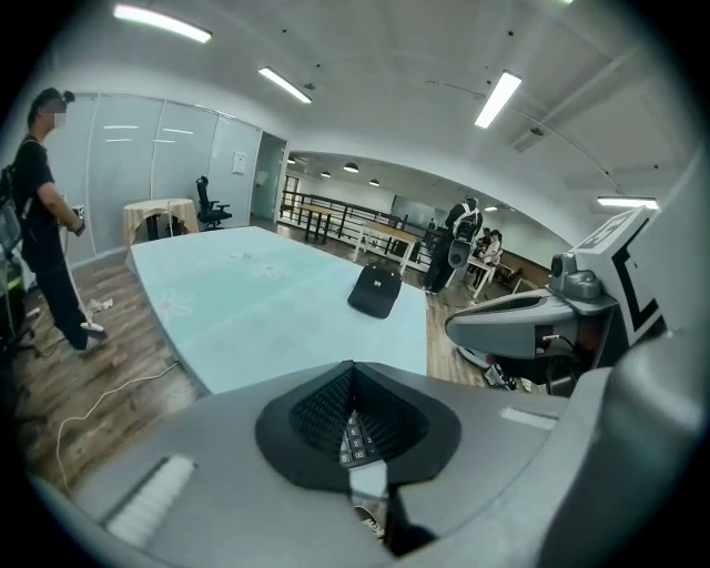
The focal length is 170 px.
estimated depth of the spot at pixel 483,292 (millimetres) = 3735
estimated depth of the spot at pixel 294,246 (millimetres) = 897
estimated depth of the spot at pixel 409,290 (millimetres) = 771
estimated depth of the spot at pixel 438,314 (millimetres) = 2222
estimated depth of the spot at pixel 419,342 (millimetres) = 450
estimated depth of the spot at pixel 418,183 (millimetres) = 4611
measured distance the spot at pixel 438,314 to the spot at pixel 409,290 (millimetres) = 1793
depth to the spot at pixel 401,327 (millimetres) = 494
